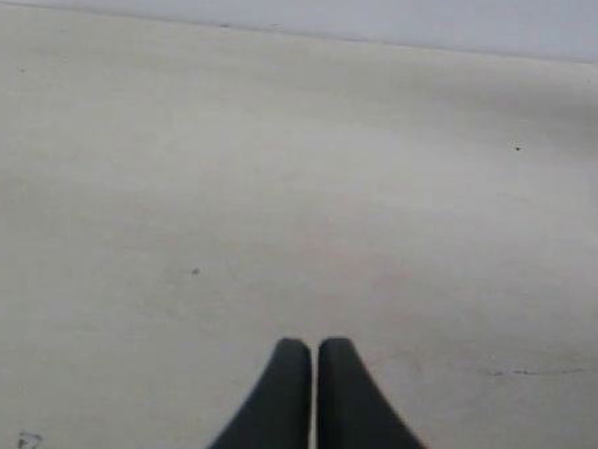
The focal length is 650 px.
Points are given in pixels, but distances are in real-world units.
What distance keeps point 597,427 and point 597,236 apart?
0.488 feet

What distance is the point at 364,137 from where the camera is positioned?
504 millimetres

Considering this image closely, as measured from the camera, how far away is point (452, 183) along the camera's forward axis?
45.6 cm

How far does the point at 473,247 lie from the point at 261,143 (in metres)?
0.18

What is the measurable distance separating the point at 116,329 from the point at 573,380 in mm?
230

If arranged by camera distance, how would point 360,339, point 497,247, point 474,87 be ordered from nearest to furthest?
point 360,339
point 497,247
point 474,87

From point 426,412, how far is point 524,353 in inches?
2.57

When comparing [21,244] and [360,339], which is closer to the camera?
[360,339]

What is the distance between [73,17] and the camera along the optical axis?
0.68 meters

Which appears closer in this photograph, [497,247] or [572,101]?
[497,247]

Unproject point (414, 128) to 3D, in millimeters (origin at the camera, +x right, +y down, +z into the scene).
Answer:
(92, -76, 516)

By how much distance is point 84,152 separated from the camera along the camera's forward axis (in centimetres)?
48.3

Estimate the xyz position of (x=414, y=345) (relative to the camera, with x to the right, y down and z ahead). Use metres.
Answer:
(0.059, 0.062, 0.337)

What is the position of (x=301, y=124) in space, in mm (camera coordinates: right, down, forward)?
(2, -80, 520)

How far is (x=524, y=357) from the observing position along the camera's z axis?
0.33 metres

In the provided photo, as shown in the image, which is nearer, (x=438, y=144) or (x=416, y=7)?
(x=438, y=144)

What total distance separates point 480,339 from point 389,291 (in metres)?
0.06

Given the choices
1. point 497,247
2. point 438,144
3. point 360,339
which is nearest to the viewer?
point 360,339

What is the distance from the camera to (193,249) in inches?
15.61

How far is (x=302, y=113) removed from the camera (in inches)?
21.01

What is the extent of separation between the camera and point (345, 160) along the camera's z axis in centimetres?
47.7

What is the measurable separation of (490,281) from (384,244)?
2.62 inches

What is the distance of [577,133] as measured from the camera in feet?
1.68
